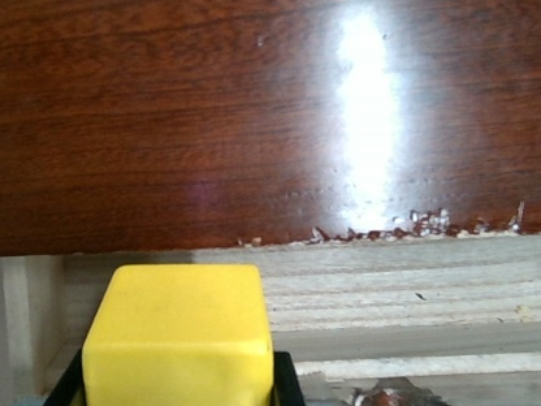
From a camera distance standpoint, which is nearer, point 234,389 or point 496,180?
point 234,389

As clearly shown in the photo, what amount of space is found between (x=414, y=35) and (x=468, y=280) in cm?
15.0

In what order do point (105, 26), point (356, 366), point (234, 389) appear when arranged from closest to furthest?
point (234, 389)
point (105, 26)
point (356, 366)

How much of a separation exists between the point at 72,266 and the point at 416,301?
178mm

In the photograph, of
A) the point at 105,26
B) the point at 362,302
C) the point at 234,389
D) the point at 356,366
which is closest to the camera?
the point at 234,389

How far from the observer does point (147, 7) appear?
0.160 m

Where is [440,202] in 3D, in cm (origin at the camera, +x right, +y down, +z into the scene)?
(5.6, 0.0, 17.4)

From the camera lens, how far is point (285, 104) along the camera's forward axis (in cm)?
16.7

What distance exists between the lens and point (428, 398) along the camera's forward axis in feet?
0.707

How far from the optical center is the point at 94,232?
0.535 feet

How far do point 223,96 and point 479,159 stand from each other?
0.088m

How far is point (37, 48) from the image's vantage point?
0.157 m

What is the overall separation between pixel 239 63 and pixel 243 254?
0.378 ft

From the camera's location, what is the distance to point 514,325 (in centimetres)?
27.1

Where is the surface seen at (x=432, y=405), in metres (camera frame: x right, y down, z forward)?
(0.066, 0.083, 0.215)

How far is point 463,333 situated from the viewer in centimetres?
26.0

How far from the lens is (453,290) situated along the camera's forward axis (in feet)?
0.890

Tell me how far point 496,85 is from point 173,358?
0.135 meters

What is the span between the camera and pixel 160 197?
16.5cm

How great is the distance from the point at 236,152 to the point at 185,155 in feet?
0.055

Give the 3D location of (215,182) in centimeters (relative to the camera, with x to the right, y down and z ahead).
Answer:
(-1.9, -0.7, 16.6)
